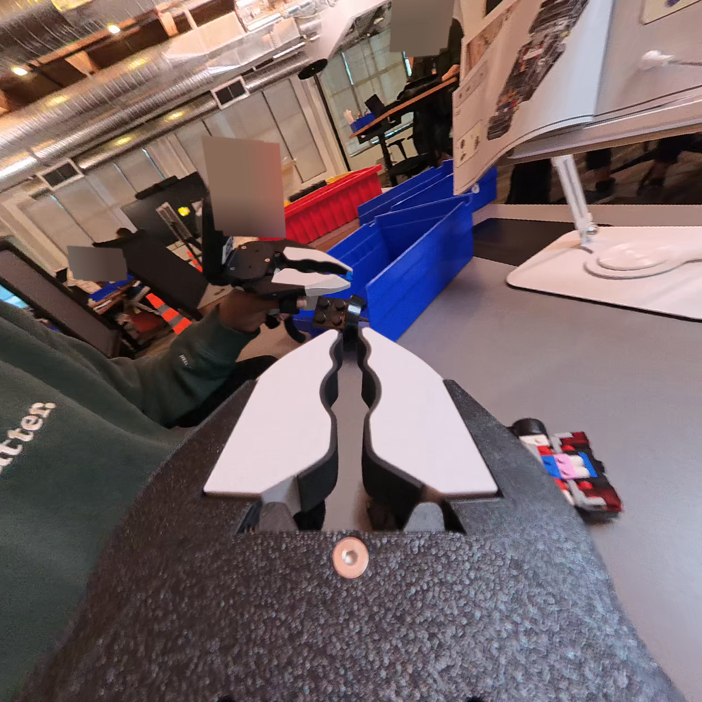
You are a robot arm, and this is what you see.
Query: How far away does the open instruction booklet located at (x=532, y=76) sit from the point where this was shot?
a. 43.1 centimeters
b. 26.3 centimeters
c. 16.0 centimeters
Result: b
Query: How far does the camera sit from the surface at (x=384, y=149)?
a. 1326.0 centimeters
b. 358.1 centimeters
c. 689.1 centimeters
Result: b
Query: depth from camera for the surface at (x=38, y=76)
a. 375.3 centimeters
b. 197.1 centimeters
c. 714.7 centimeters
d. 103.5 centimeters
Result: a
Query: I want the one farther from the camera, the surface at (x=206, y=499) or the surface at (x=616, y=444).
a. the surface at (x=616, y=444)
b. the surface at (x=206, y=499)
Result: a
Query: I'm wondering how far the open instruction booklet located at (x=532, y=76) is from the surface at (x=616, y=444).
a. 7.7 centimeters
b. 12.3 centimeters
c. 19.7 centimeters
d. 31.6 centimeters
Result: d
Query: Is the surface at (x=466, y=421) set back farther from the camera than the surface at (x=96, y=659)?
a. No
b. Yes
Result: b
